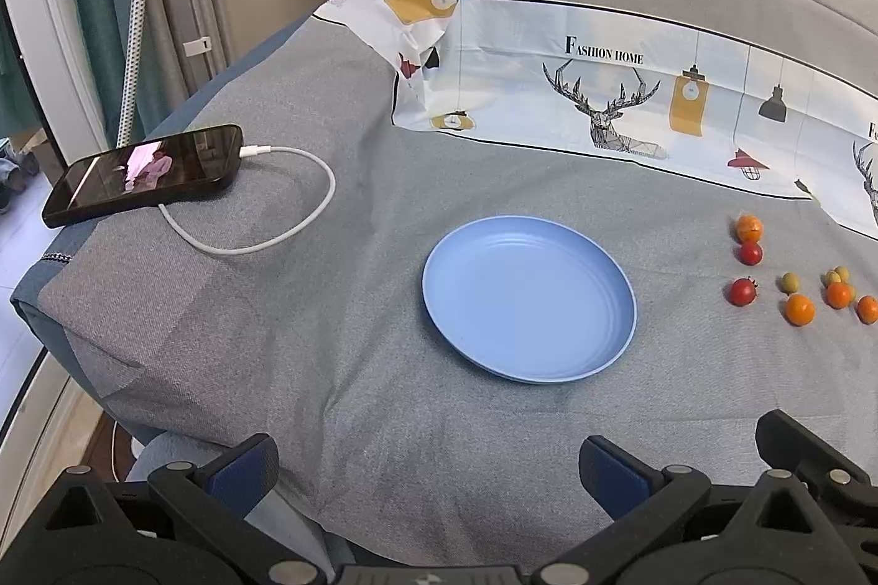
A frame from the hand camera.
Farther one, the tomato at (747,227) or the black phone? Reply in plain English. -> The tomato sits farther back.
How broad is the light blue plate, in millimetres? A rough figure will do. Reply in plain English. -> roughly 196 mm
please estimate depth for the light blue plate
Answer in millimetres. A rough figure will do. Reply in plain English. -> Somewhere near 426 mm.
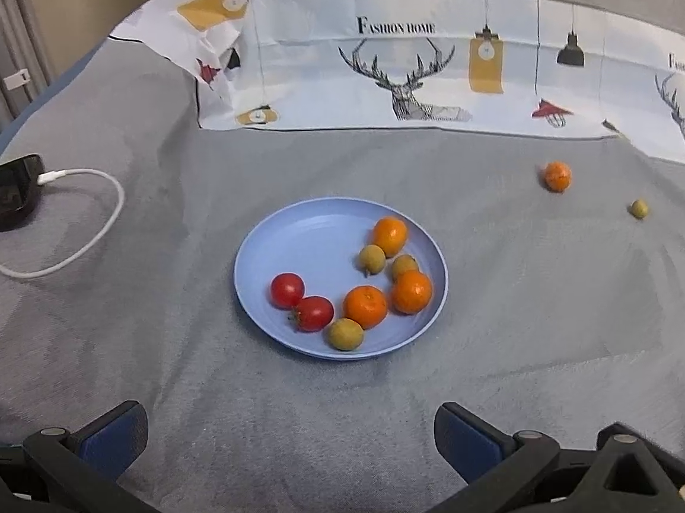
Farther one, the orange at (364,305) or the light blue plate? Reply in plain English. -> The light blue plate sits farther back.
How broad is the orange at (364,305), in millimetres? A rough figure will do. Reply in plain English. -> roughly 37 mm
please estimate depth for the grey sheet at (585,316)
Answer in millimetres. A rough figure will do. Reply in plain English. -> Somewhere near 371 mm.
